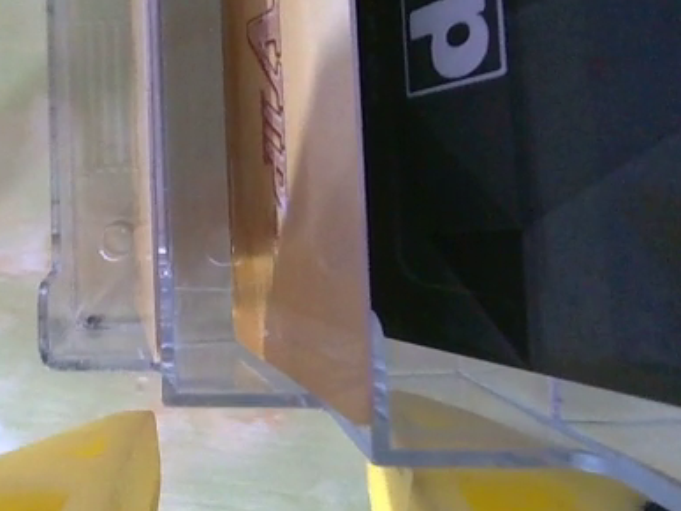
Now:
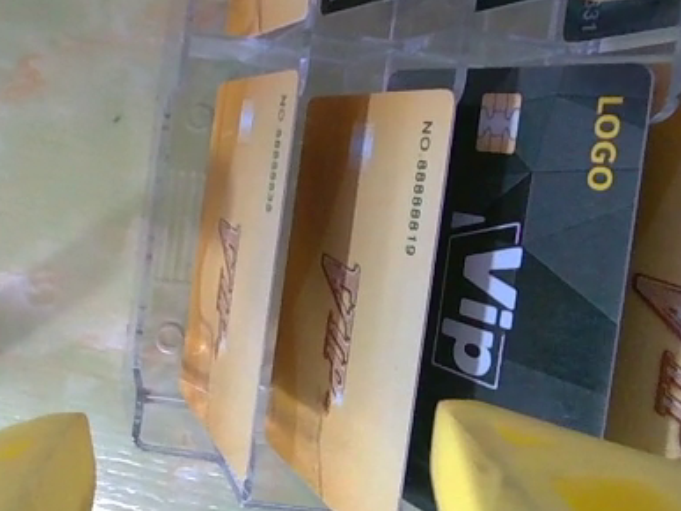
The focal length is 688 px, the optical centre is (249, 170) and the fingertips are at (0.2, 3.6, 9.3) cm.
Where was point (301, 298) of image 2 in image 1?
[240, 103]
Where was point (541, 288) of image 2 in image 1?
out of view
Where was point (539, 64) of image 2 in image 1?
out of view
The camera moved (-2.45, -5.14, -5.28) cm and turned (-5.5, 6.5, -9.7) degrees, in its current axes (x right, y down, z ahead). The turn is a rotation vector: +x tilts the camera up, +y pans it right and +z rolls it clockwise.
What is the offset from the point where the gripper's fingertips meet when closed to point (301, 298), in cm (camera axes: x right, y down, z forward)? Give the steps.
Same point in image 1: (240, 103)
Lens distortion: small
Without the rotation = (240, 103) rotated by (5.5, -6.5, 9.7) degrees = (178, 28)
Parallax in y = 28 - 298 = -270 px
Pixels from centre = 28 - 170 = -142 px
Depth = (focal length * move down - pixels from centre * move ahead) / parallax = (688 * (-5.14) - (-142) * (-5.28)) / (-270) = (-3536.32 - 749.76) / (-270) = -4286.08 / (-270) = 15.9 cm
Right of the camera = (x - centre x) * depth / focal length = (301 - 249) * 15.9 / 688 = 1.2 cm
Down from the camera = (y - centre y) * depth / focal length = (298 - 170) * 15.9 / 688 = 3.0 cm
From the fingertips = (right, down, depth) - fingertips = (1.2, 3.0, 15.9) - (0.2, 3.6, 9.3) = (1.0, -0.6, 6.6) cm
Is that point where the fingertips would close? no
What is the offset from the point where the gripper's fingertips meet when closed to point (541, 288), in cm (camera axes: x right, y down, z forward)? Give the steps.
Same point in image 1: out of view, so can't triangulate
Estimated depth ~ 11.6 cm
Right of the camera = (x - centre x) * depth / focal length = (541 - 249) * 11.6 / 688 = 4.9 cm
Down from the camera = (y - centre y) * depth / focal length = (288 - 170) * 11.6 / 688 = 2.0 cm
From the fingertips = (right, down, depth) - fingertips = (4.9, 2.0, 11.6) - (0.2, 3.6, 9.3) = (4.7, -1.6, 2.3) cm
Is that point where the fingertips would close? no
